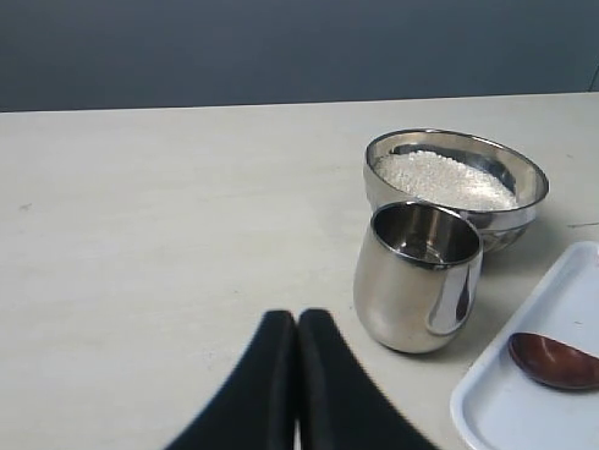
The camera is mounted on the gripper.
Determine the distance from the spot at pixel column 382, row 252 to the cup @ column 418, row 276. 0.021 meters.
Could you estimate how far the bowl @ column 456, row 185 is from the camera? 0.419 meters.
